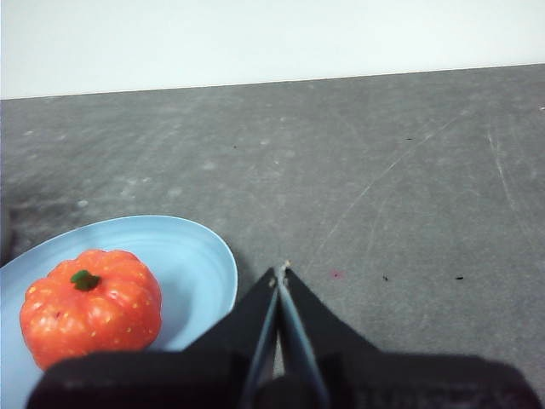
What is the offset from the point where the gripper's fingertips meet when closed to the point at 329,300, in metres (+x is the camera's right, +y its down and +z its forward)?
(0.037, 0.045, 0.145)

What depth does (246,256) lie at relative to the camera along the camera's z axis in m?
0.326

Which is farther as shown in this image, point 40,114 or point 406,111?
point 40,114

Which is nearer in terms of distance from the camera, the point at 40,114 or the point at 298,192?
the point at 298,192

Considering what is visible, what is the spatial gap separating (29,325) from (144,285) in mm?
63

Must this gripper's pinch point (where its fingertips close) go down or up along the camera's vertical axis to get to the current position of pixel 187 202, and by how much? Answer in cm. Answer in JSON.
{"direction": "up", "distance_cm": 2.7}

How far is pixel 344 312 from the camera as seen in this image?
268 mm

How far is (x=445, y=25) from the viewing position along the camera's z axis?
0.660 m

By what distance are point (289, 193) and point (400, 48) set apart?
44.4 centimetres

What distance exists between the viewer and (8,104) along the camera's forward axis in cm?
78.6

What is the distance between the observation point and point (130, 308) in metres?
0.225

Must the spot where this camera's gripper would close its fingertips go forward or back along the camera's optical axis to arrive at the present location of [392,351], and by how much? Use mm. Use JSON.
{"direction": "forward", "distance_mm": 106}

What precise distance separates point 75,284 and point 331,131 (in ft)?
1.247

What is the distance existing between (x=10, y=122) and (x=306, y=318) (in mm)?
785

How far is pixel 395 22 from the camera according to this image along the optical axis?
26.19 inches

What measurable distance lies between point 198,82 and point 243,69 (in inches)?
3.80

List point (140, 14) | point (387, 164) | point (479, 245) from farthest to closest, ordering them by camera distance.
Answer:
point (140, 14) > point (387, 164) > point (479, 245)

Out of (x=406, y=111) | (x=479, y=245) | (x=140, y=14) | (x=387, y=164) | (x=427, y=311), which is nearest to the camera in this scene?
(x=427, y=311)

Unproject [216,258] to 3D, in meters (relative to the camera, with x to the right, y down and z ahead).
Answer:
(-0.050, 0.044, 0.307)

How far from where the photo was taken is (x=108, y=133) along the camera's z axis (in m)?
0.595

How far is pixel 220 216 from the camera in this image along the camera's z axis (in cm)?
38.0

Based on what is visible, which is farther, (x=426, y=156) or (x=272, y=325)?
(x=426, y=156)

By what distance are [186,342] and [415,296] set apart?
6.37 inches

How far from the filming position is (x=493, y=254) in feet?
0.982

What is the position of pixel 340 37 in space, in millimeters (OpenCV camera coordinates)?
(109, -296, 690)

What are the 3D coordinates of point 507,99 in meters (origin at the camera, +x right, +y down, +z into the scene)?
(0.327, -0.149, 0.552)

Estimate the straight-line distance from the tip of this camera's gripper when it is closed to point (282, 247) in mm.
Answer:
199
